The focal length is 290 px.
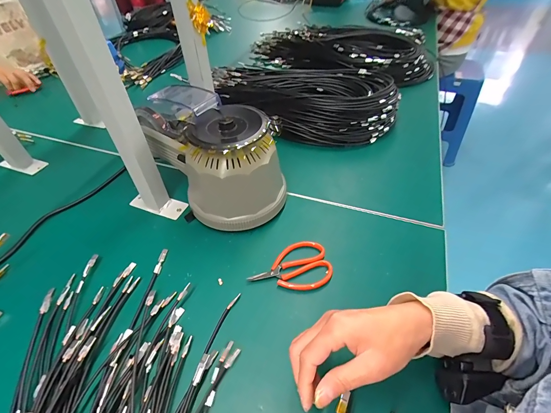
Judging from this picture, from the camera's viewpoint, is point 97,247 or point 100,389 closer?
point 100,389

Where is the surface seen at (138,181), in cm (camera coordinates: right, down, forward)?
(-21.1, -3.8, 45.0)

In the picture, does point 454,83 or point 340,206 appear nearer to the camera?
point 340,206

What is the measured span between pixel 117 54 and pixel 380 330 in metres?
1.005

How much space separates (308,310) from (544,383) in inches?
8.73

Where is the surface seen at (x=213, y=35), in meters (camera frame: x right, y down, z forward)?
(-0.252, -0.698, 1.186)

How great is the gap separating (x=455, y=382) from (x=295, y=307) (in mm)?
180

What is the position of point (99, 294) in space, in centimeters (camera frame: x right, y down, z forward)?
(-23.4, 11.7, 38.7)

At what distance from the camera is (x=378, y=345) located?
0.802 ft

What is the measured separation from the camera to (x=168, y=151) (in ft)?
1.549

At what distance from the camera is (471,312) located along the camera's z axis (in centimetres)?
28.0

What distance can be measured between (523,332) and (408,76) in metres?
0.734

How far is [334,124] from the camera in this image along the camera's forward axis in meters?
0.591

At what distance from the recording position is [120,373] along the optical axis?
0.321m

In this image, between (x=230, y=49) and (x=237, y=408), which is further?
(x=230, y=49)

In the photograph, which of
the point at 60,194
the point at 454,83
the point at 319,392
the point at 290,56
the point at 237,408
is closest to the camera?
the point at 319,392

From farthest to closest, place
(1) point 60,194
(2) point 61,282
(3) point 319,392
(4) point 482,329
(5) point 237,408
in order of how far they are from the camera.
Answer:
(1) point 60,194
(2) point 61,282
(5) point 237,408
(4) point 482,329
(3) point 319,392

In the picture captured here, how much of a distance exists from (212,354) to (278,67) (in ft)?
2.779

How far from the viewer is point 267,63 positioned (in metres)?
0.929

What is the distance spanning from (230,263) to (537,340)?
0.350m

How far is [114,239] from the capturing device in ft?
1.478

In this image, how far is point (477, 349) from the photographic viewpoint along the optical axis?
0.274m

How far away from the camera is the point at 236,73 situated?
0.780 m
